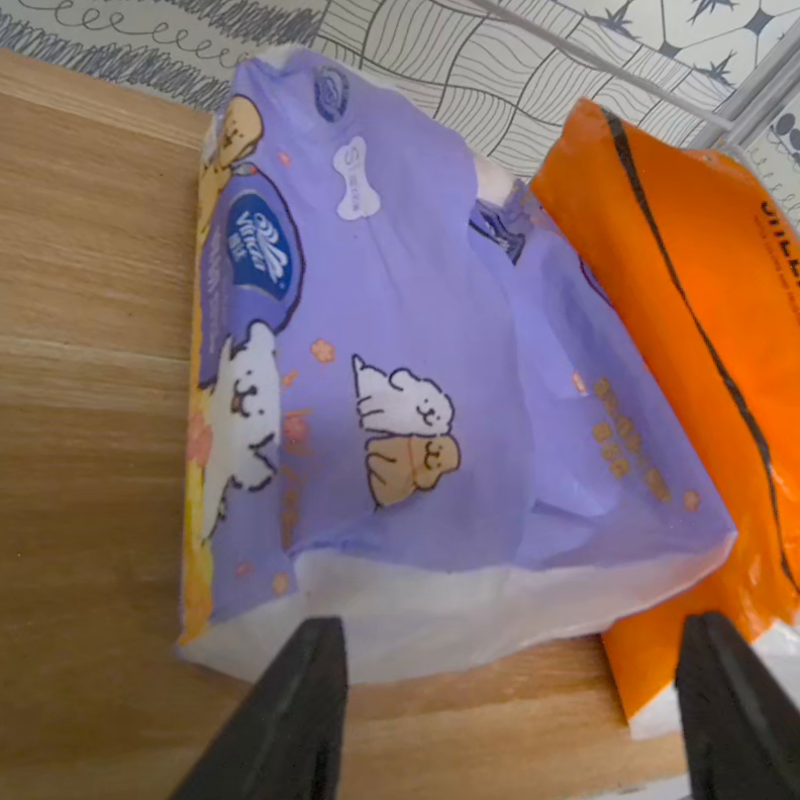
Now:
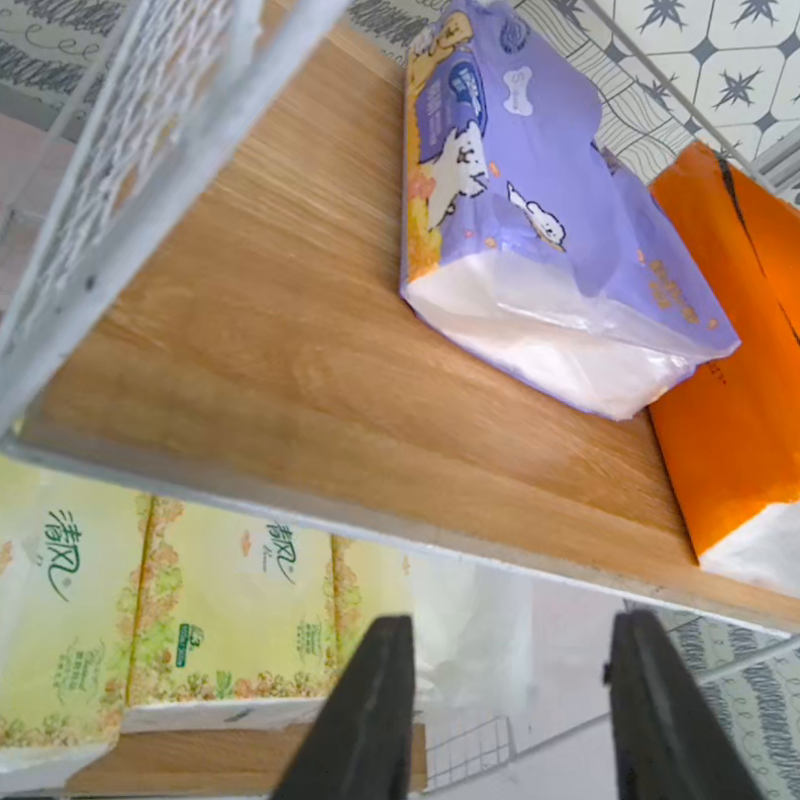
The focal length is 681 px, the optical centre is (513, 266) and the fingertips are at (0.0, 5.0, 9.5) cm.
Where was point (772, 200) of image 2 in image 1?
[682, 155]
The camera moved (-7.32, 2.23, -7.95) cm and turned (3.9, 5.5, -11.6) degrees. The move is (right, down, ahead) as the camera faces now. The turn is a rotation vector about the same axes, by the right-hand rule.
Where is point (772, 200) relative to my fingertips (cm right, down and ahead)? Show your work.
Same point in image 1: (682, 155)
Lens distortion: small
With the camera's turn undone = (682, 155) rotated by (-3.9, -5.5, 11.6) degrees = (627, 232)
Parallax in x = 627 - 772 = -145 px
Pixels from centre = 627 - 513 = 114 px
Depth = (focal length * move right - pixels from centre * move ahead) / parallax = (681 * (-7.32) - 114 * (-7.95)) / (-145) = (-4984.92 - (-906.3)) / (-145) = -4078.62 / (-145) = 28.1 cm
Right of the camera = (x - centre x) * depth / focal length = (772 - 513) * 28.1 / 681 = 10.7 cm
Down from the camera = (y - centre y) * depth / focal length = (200 - 266) * 28.1 / 681 = -2.7 cm
Offset = (right, down, depth) - fingertips = (10.7, -2.7, 28.1) - (0.0, 5.0, 9.5) = (10.7, -7.7, 18.6) cm
Between the fingers? no
